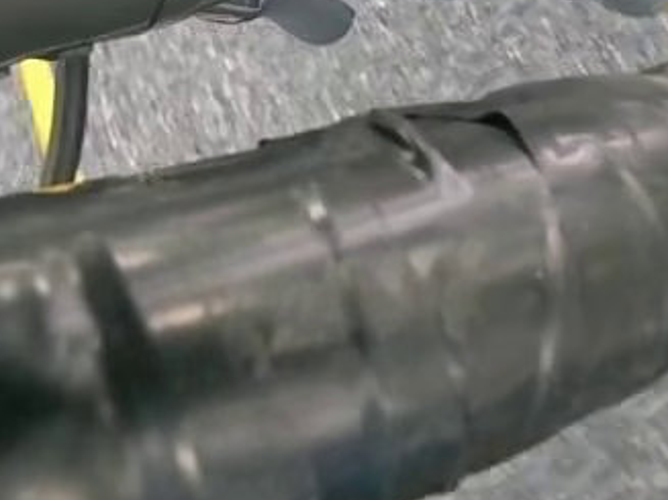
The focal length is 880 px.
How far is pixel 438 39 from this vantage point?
73.0cm

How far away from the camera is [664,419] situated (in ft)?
1.992

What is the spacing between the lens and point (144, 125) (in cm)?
86.9

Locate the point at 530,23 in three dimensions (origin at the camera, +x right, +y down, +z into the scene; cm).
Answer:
(15.9, -18.4, 69.3)

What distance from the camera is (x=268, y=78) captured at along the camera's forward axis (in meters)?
0.807

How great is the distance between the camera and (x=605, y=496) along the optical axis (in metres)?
0.621

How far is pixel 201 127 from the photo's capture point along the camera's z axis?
0.836m

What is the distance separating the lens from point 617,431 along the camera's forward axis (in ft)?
2.043

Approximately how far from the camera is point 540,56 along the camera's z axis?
0.685 meters

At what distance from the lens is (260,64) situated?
81.3 cm
